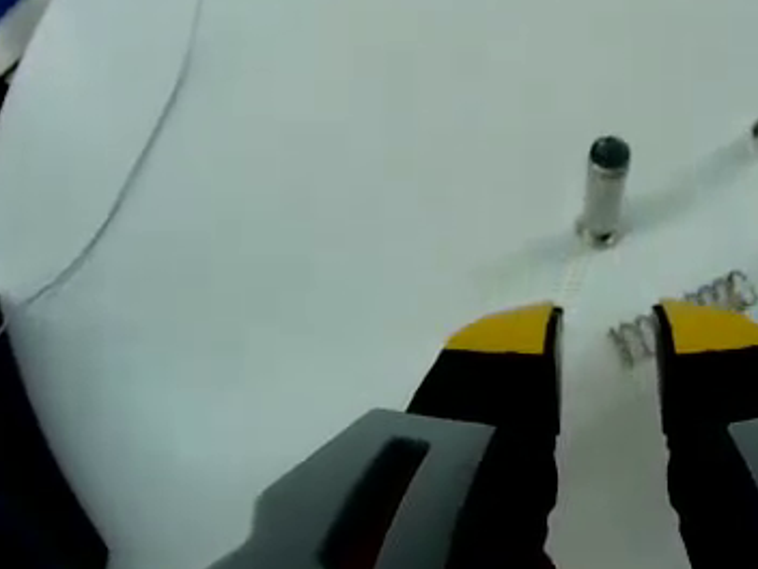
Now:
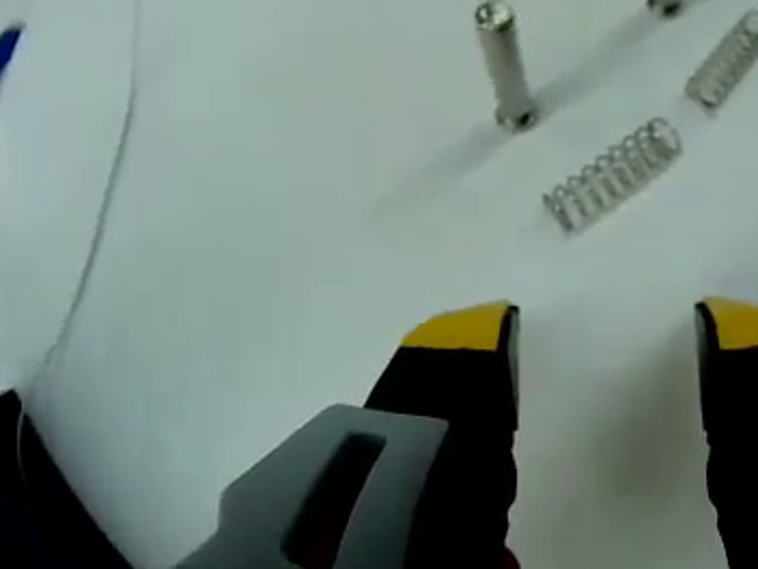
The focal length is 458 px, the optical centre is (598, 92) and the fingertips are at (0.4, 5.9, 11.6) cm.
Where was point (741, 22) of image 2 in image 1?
out of view
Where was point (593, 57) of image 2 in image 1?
[688, 180]
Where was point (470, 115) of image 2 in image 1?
[549, 216]
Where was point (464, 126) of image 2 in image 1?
[539, 226]
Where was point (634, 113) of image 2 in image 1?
[716, 255]
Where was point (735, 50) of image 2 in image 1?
out of view
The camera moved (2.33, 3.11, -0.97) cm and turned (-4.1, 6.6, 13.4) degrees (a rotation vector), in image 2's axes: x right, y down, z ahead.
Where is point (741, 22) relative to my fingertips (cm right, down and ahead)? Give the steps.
In image 1: out of view, so can't triangulate
Estimated depth: about 19.8 cm
Right of the camera: about 6.5 cm
Down from the camera: about -3.1 cm
From the fingertips = (right, down, depth) - fingertips = (6.5, -3.1, 19.8) - (0.4, 5.9, 11.6) = (6.1, -9.0, 8.2) cm
Would closing now pinch that exact spot? no
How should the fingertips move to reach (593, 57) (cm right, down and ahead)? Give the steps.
In image 1: (688, 180)
Lens distortion: small
With the camera's turn undone = (688, 180) rotated by (4.1, -6.6, -13.4) degrees = (648, 129)
Disparity in y = 129 - 57 = 72 px
Pixels from centre = 129 - 92 = 37 px
Depth = (focal length * move down - pixels from centre * move ahead) / disparity = (458 * 3.11 - 37 * (-0.97)) / 72 = (1424.38 - (-35.89)) / 72 = 1460.27 / 72 = 20.3 cm
Right of the camera = (x - centre x) * depth / focal length = (593 - 598) * 20.3 / 458 = -0.2 cm
Down from the camera = (y - centre y) * depth / focal length = (57 - 92) * 20.3 / 458 = -1.6 cm
From the fingertips = (right, down, depth) - fingertips = (-0.2, -1.6, 20.3) - (0.4, 5.9, 11.6) = (-0.6, -7.5, 8.7) cm
Would closing now pinch that exact spot? no
